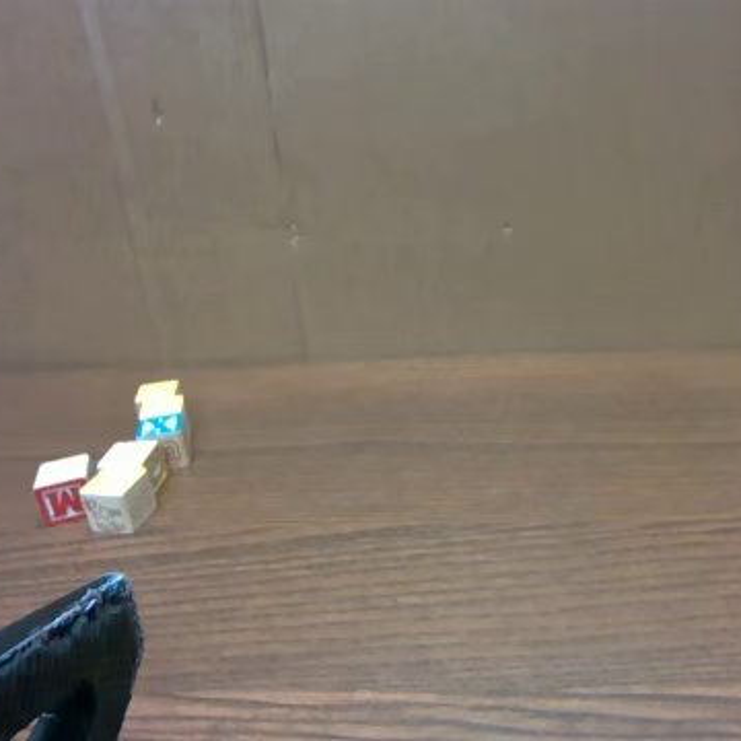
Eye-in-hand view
Question: Please say whether the red-faced block at pixel [62, 474] lies to the right of the robot's hand.
(A) Yes (B) No
Answer: B

Question: How much do the fingers need to go left or right to get in line with the pale wooden cube at pixel [118, 492]?
(A) right by 0.208 m (B) left by 0.208 m
Answer: B

